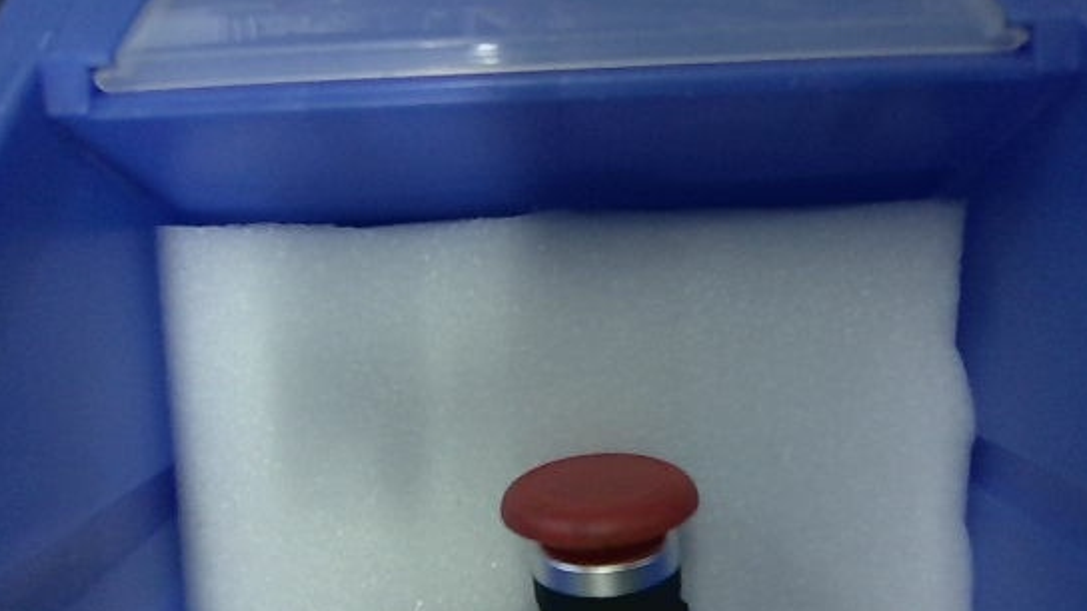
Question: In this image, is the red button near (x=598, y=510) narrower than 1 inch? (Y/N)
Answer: N.

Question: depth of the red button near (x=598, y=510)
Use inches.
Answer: 6.7 inches.

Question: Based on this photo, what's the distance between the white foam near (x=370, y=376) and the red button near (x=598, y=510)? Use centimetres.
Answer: About 6.1 centimetres apart.

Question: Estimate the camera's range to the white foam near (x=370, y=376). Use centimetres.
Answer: Its depth is about 20.0 centimetres.

